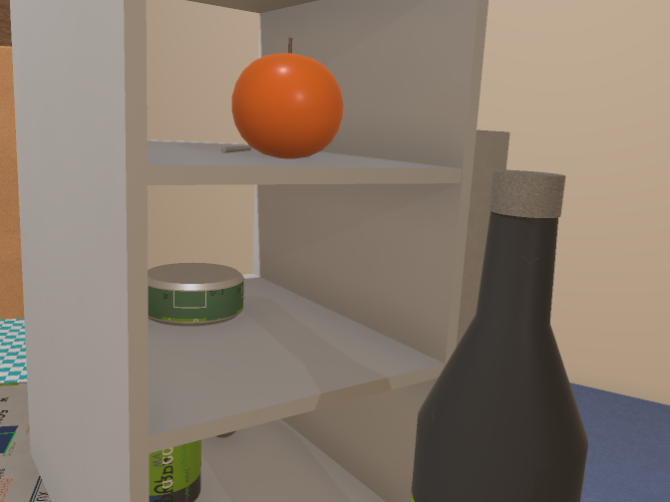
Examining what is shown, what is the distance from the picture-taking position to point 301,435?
0.628m

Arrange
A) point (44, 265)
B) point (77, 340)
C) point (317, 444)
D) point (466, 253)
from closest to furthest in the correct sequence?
point (77, 340) → point (44, 265) → point (317, 444) → point (466, 253)

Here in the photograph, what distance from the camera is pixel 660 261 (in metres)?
2.555

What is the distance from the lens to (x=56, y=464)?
0.494 m

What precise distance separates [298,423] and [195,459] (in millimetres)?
152

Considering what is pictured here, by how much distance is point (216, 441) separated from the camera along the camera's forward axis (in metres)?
0.610

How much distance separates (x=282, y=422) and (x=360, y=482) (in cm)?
13.2

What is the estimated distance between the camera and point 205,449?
59.4cm

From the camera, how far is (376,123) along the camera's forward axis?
0.498 metres

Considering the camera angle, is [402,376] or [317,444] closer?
[402,376]

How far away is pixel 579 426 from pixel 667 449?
2.350m

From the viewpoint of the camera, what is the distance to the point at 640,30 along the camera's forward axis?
8.113 ft

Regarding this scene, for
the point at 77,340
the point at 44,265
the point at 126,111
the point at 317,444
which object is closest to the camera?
the point at 126,111

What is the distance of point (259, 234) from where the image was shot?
26.50 inches

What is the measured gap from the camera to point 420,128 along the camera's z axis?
457mm

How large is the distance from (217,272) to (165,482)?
17.1 cm

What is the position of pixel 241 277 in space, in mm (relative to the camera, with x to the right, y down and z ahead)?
(-79, 23, 540)

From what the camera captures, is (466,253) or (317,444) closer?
(317,444)

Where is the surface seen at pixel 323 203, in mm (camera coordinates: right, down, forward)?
(-10, -43, 568)

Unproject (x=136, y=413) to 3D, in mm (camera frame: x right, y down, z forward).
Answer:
(-101, 83, 324)

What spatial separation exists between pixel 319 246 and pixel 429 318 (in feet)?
0.502

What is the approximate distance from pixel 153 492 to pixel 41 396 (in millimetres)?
130

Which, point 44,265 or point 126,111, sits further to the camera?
point 44,265
